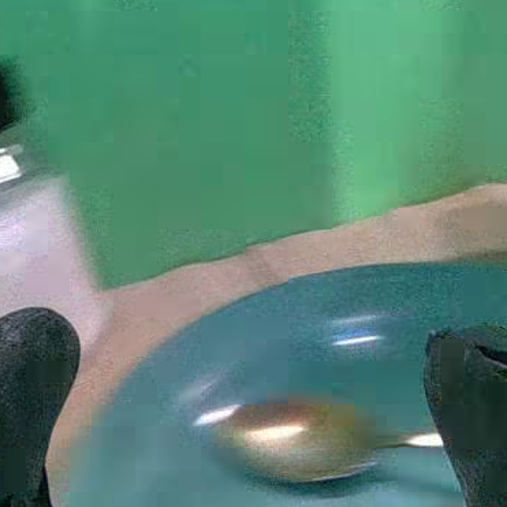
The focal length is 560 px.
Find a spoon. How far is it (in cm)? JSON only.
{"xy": [297, 437], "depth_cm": 21.2}
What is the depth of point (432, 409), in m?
0.098
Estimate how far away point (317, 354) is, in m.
0.259
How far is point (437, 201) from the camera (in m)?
0.396
